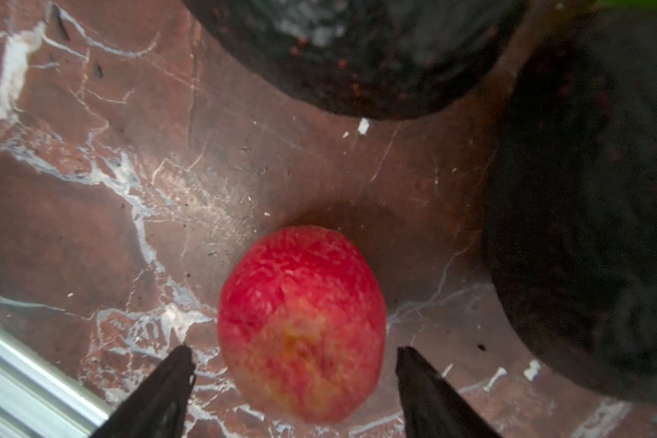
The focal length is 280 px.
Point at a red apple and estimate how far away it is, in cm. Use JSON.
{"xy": [301, 323], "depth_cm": 6.9}
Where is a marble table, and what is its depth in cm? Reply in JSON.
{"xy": [78, 209], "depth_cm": 12.1}
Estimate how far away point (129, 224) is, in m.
0.119
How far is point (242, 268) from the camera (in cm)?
8.2
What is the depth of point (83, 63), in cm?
10.7
